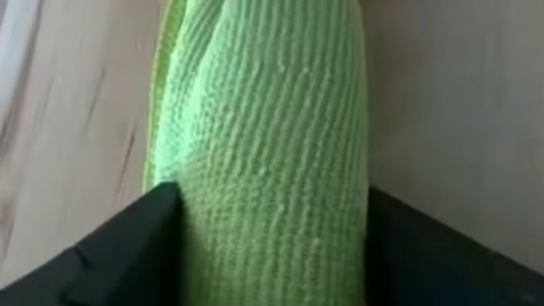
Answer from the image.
Q: Robot: what's my move to the lime green microfiber towel at (272, 101) in my own frame, on all axes (millimetres)? Positive means left and down and forward.
A: +2, -28, -11
